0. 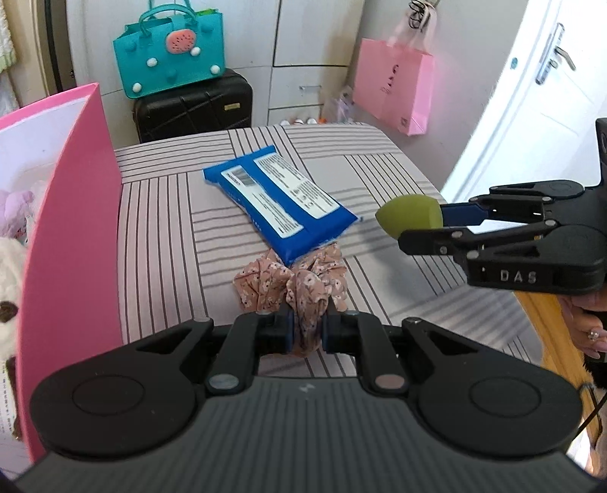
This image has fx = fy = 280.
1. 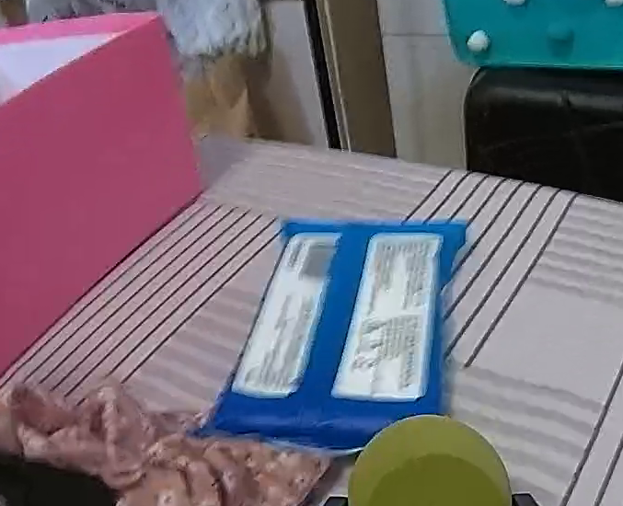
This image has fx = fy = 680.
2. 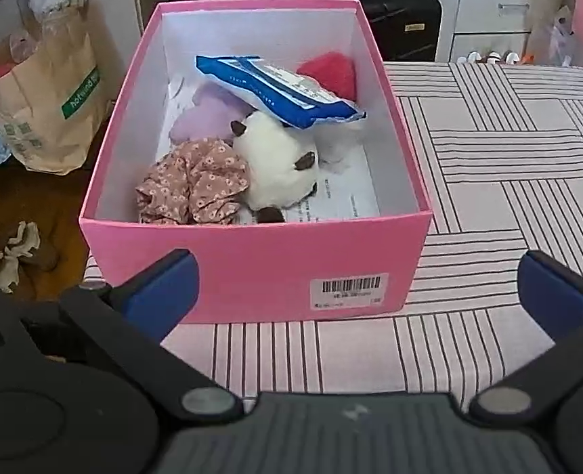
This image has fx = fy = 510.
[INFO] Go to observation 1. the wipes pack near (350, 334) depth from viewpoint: 25 centimeters
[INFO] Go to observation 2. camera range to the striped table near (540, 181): 44 centimeters
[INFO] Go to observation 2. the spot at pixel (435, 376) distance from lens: 33 centimeters
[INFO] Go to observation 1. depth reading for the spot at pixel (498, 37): 80 centimeters
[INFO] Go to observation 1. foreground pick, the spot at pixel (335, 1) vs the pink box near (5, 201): The pink box near (5, 201)
